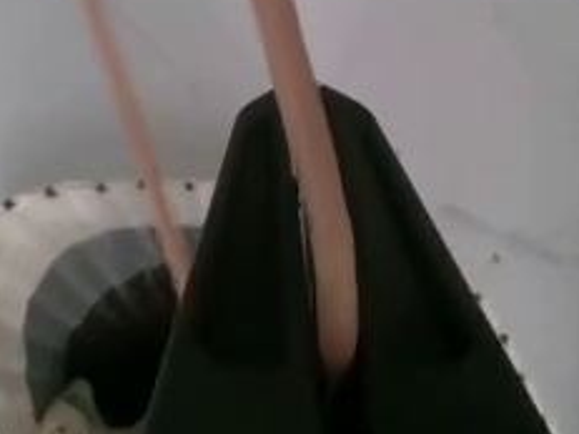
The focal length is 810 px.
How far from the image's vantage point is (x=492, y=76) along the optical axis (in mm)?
1220

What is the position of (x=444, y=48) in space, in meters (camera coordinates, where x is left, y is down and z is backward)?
(-0.229, -0.253, -1.215)

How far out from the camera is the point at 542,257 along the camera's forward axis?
117.7 centimetres

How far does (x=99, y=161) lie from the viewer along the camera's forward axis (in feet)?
3.625

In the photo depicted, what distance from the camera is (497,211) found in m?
1.178

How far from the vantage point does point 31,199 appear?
0.650 m

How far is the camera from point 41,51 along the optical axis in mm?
1123

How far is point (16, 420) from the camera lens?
648 mm

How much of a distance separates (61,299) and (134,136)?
1.112ft

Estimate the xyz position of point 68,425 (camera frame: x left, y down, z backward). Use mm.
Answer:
(191, 177, -702)

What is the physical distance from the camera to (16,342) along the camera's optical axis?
717mm

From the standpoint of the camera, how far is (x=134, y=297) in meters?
0.942

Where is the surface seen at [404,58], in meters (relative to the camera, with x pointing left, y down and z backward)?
(-0.168, -0.236, -1.201)
